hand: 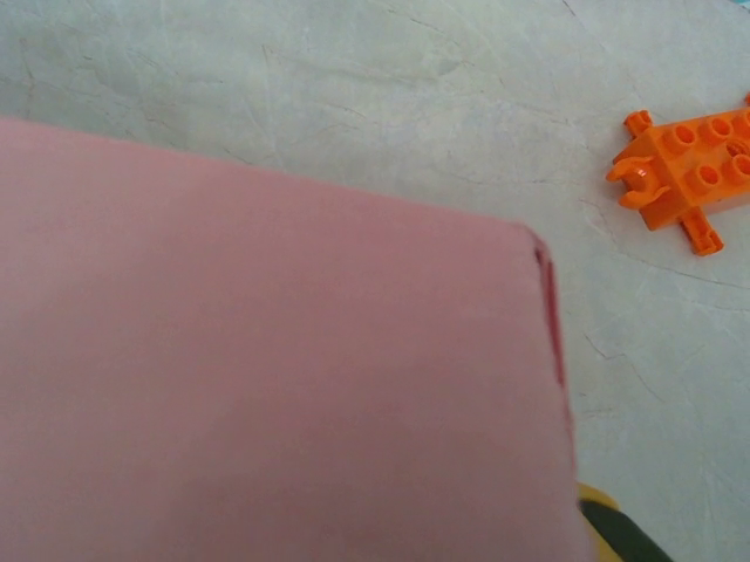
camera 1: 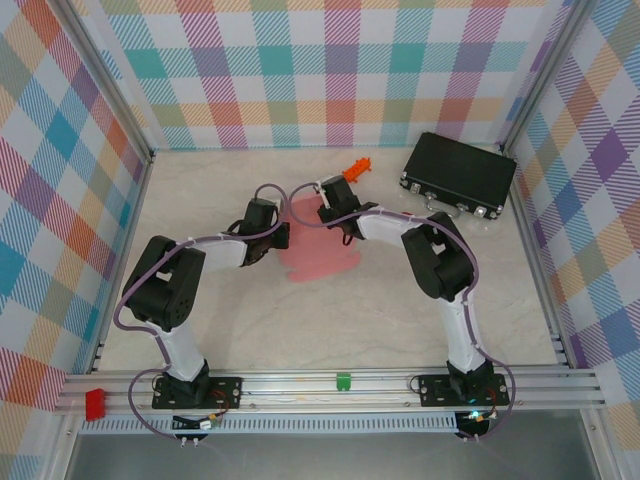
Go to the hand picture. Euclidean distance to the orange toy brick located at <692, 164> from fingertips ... 147mm
